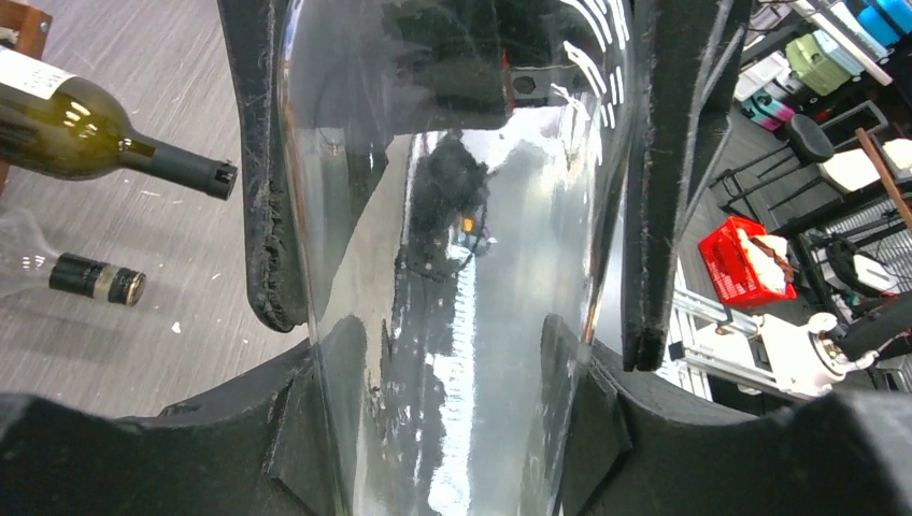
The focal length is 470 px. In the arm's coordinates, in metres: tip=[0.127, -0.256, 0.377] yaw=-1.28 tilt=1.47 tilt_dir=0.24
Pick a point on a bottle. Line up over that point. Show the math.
Bottle: at (71, 139)
Going straight down, the gripper lands at: (274, 475)
Error right in the picture ≈ -0.193 m
Error up in the picture ≈ 0.172 m
Picture right, in the arm's axes = (cos(yaw), sin(yaw)) = (cos(-1.28), sin(-1.28)) = (0.287, -0.958)
Picture up, in the arm's axes = (-sin(yaw), cos(yaw)) = (0.958, 0.287)
Move = error right × picture right + error up × picture up = -0.193 × (0.287, -0.958) + 0.172 × (0.958, 0.287) = (0.109, 0.234) m
Goal = tip + move = (0.127, -0.256) + (0.109, 0.234) = (0.236, -0.022) m
Length of the move = √(0.109² + 0.234²) = 0.258 m
Already lined up (within 0.02 m)? 0.258 ≥ 0.02, so no
